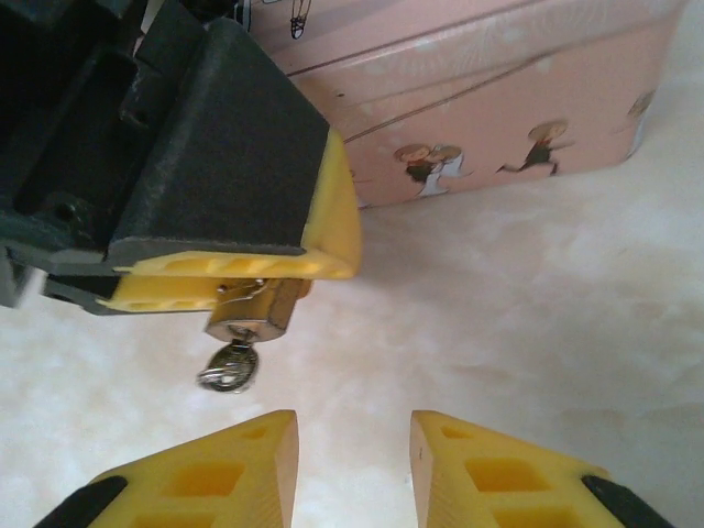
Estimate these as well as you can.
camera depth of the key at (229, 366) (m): 0.116
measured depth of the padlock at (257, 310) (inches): 4.6
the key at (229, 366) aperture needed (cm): 1.5
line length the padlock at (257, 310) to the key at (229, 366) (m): 0.017
